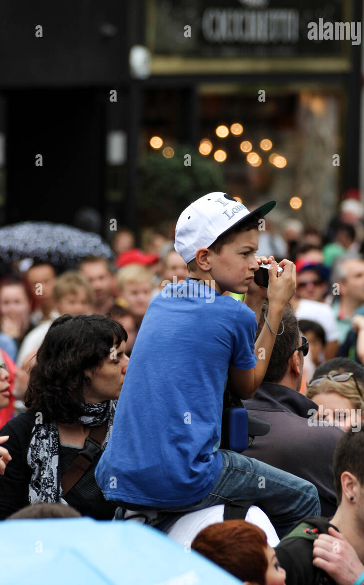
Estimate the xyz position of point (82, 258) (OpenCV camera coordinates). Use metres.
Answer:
(-1.02, -0.35, 19.68)

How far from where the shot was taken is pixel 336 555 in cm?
592

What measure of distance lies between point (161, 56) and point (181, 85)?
2.84 feet

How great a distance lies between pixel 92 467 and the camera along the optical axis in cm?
718

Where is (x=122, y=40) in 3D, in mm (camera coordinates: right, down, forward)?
(-1151, -4878, 37276)

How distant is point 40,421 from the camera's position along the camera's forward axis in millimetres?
7255

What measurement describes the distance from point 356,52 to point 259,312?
3538 cm

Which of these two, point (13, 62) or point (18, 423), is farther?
point (13, 62)

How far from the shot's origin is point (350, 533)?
6.33 meters

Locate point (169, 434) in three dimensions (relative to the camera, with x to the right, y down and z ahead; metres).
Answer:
(-0.04, 0.44, 6.01)

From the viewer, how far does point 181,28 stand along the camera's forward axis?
3947cm

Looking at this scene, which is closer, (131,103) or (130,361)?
(130,361)

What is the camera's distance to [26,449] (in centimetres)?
713

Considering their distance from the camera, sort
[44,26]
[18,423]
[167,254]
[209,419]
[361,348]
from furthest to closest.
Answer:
1. [44,26]
2. [167,254]
3. [361,348]
4. [18,423]
5. [209,419]

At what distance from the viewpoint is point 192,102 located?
4017 cm

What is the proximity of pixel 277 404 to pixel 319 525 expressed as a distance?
165 centimetres

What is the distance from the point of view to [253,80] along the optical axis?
40.7 meters

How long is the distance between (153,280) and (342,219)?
1226 cm

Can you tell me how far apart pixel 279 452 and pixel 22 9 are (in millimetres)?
28451

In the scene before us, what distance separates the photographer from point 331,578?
5.99 meters

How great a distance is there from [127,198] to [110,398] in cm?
3144

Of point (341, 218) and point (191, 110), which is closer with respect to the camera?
point (341, 218)

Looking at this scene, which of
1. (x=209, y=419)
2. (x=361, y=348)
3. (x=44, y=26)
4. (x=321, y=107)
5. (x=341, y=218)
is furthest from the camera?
(x=321, y=107)
